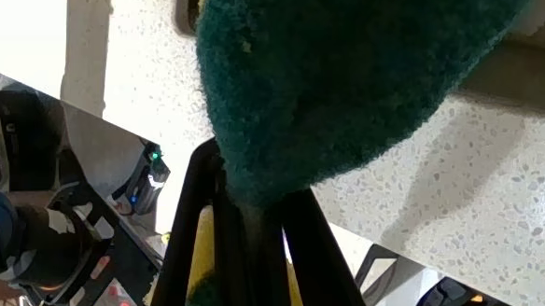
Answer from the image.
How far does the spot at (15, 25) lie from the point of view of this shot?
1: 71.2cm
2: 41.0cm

1

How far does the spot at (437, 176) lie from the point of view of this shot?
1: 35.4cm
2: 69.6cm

1

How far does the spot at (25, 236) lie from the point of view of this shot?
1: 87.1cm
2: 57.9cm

2

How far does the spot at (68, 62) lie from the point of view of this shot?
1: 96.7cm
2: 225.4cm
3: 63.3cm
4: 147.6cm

3

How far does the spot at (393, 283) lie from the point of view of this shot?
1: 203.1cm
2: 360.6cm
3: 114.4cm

3

